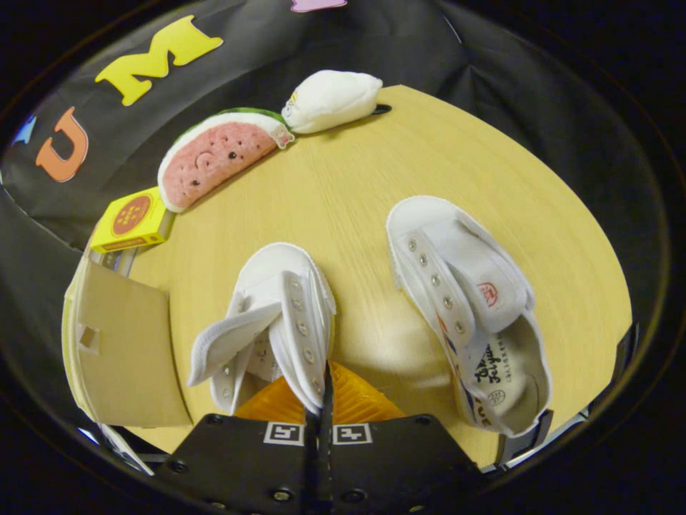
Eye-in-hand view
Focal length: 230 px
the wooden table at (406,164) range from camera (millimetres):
280
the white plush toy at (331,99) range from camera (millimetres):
289
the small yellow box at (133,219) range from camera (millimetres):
351
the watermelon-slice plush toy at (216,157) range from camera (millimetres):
325
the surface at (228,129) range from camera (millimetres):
301
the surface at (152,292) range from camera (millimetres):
249
